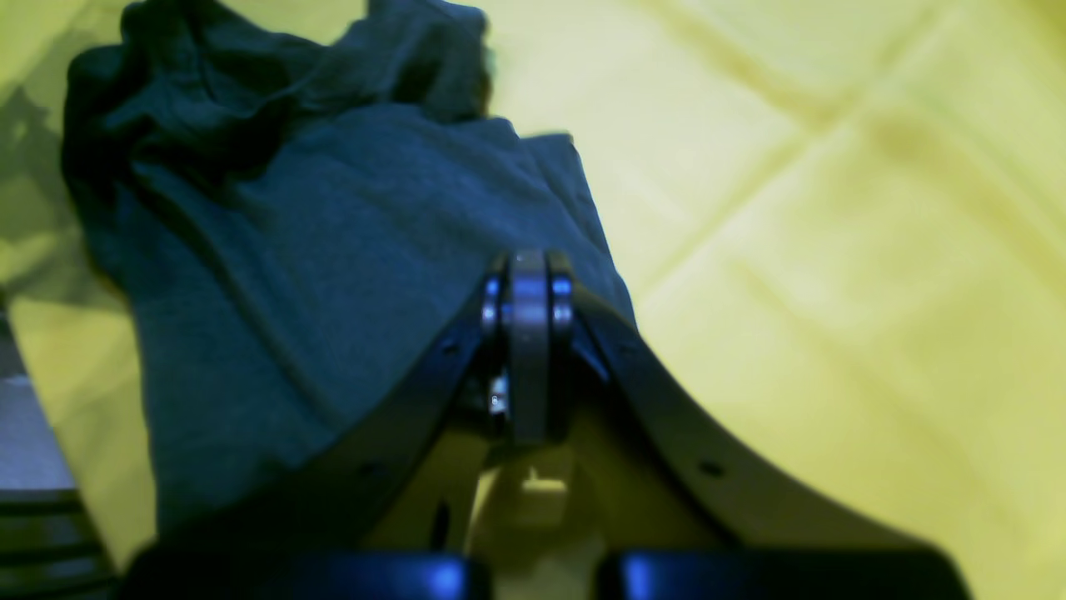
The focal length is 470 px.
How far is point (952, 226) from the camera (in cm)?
23.2
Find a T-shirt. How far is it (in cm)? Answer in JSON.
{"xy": [305, 188], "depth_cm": 22.9}
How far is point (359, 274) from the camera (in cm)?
21.4
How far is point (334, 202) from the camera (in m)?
0.225
